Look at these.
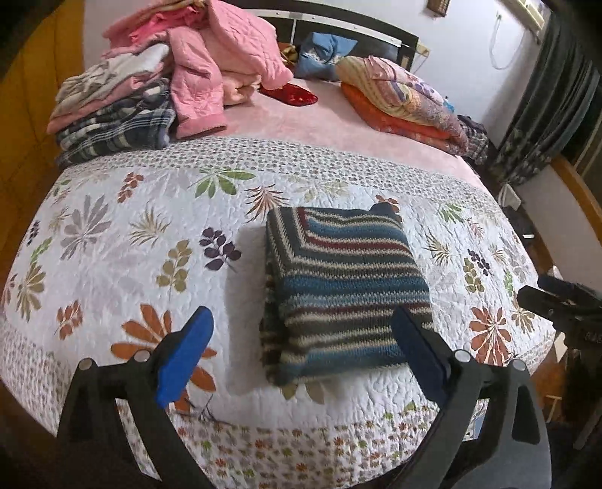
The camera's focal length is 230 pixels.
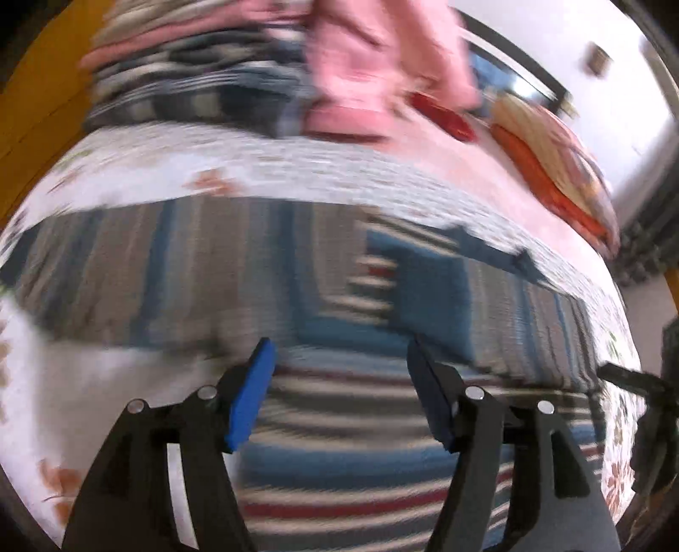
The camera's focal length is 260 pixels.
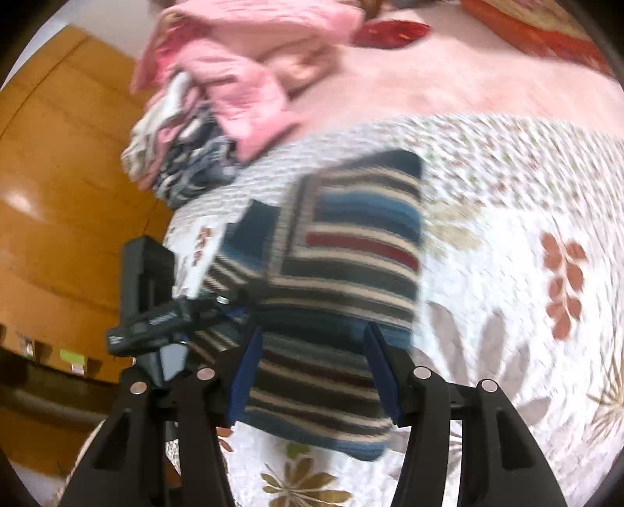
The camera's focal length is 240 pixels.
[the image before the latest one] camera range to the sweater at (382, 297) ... 21.6 cm
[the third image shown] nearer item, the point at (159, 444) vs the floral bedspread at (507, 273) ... The point at (159, 444)
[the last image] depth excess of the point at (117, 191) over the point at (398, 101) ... 92.7 cm
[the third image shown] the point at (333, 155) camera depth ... 33.7 cm
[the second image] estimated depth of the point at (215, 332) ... 16.3 cm
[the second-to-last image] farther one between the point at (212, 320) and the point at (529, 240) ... The point at (529, 240)
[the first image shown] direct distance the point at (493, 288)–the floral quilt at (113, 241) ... 81.8 cm
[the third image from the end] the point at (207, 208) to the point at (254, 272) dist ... 16.5 cm
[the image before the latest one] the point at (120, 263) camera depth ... 16.1 cm
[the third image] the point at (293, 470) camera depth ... 20.4 cm
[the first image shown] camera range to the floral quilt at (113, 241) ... 32.0 cm
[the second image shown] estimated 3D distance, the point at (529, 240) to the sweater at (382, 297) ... 39.5 cm
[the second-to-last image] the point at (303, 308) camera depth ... 18.6 cm
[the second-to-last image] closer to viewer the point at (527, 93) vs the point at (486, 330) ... The point at (486, 330)
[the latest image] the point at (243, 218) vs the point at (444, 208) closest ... The point at (444, 208)
